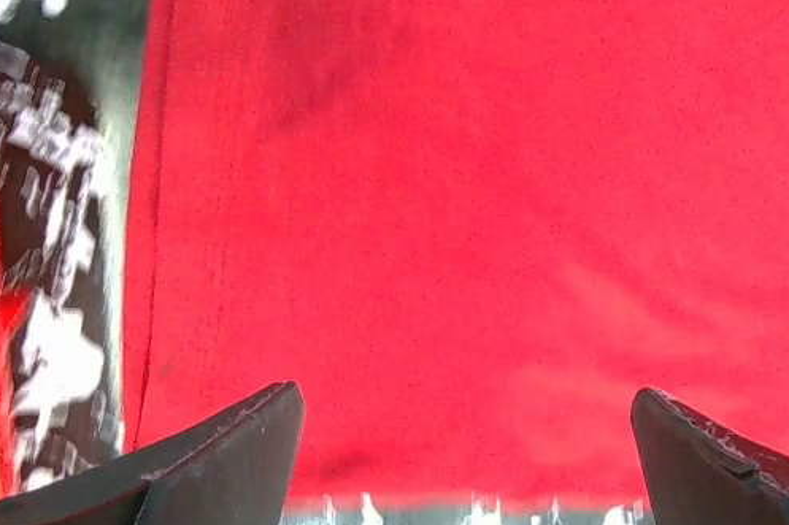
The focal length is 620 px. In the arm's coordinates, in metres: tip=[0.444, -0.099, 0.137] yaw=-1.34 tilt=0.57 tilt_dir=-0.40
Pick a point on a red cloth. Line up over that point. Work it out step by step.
Red cloth: pixel (477, 186)
Spot straight below the gripper: (364, 253)
Gap right in the picture ≈ 0.048 m
Gap up in the picture ≈ 0.026 m
Picture right, in the arm's axes = (cos(yaw), sin(yaw)) = (cos(-1.34), sin(-1.34)) = (0.229, -0.973)
Picture up, in the arm's axes = (-sin(yaw), cos(yaw)) = (0.973, 0.229)
Move = gap right · picture right + gap up · picture up = 0.048 · (0.229, -0.973) + 0.026 · (0.973, 0.229) = (0.036, -0.041) m
Target = tip + move = (0.444, -0.099) + (0.036, -0.041) = (0.480, -0.140) m
Length of the move = √(0.036² + (-0.041)²) = 0.055 m
Already lined up (within 0.02 m)? 0.055 ≥ 0.02, so no
